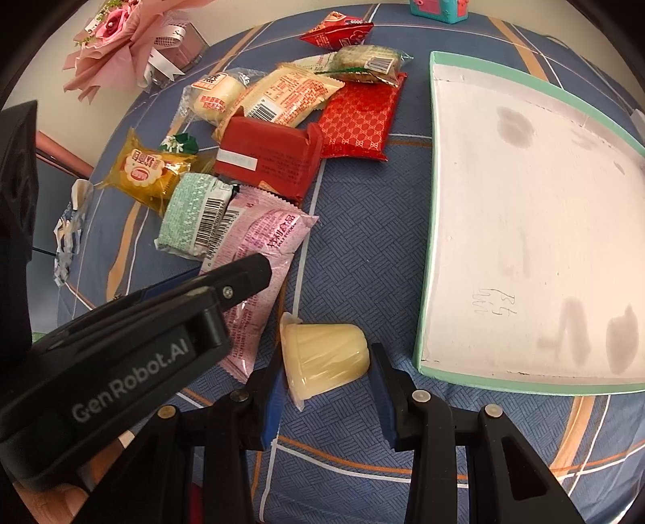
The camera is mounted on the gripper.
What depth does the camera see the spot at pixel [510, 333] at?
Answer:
0.106 meters.
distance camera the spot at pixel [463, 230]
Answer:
0.123 meters.
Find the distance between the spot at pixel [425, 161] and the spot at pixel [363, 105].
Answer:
0.065 meters.
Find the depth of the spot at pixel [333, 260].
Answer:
0.142 meters.
